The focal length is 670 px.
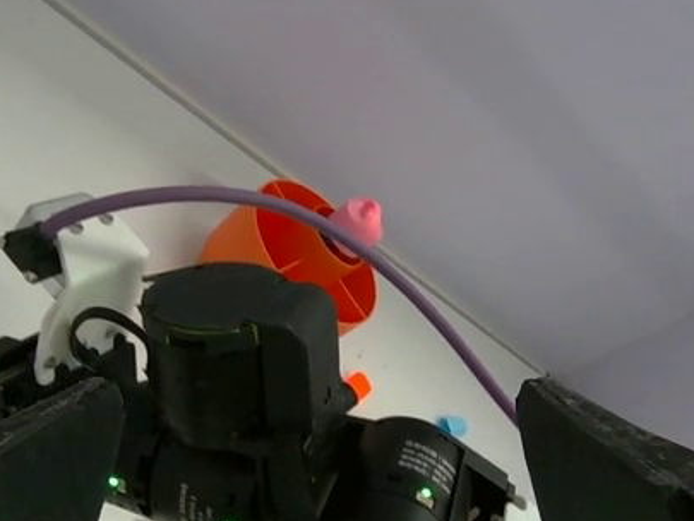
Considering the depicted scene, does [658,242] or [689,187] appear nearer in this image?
[689,187]

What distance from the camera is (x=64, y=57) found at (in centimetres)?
61.9

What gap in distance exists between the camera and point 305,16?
70.4 cm

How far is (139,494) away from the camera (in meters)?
0.27

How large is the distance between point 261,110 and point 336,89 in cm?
9.0

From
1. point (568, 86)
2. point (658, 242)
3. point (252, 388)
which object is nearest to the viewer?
point (252, 388)

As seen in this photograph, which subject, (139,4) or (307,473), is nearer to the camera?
(307,473)

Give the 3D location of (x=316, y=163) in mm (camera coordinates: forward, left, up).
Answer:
(833, 38, 117)

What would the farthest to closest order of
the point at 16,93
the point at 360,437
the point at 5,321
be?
the point at 16,93 → the point at 5,321 → the point at 360,437

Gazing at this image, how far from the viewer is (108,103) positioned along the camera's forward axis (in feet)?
2.07

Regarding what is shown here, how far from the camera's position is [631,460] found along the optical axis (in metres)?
0.09

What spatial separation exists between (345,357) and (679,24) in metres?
0.49

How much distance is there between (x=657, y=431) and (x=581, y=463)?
983mm

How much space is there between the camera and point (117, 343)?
29.8 cm

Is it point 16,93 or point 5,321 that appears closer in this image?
point 5,321

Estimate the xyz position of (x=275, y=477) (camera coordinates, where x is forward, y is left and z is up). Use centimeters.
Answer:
(24.3, 2.7, -8.0)

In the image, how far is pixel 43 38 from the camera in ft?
2.01

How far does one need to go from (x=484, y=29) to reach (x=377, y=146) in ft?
0.59

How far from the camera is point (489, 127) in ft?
2.62

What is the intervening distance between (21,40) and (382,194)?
1.451 ft

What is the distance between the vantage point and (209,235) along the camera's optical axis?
0.64m

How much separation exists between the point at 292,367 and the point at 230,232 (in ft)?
1.12

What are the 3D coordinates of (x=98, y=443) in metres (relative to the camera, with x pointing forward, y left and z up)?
(0.135, 0.051, -0.038)
